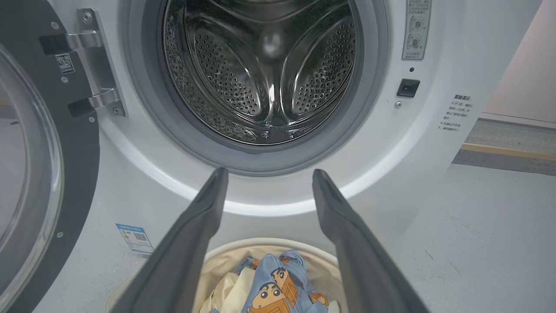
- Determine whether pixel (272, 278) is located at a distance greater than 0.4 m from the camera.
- no
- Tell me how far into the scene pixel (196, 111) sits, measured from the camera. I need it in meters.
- about 0.402 m
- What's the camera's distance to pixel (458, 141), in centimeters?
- about 27.9 cm
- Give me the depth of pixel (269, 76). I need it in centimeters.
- about 64.1 cm
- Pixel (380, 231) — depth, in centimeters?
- about 39.5 cm
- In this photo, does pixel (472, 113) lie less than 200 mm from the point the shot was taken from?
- no
